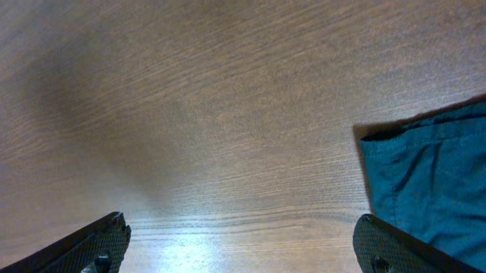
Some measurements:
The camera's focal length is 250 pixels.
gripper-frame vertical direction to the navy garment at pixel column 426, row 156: down
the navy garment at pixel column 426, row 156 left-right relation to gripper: right
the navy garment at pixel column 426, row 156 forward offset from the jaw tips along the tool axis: 10.3 cm
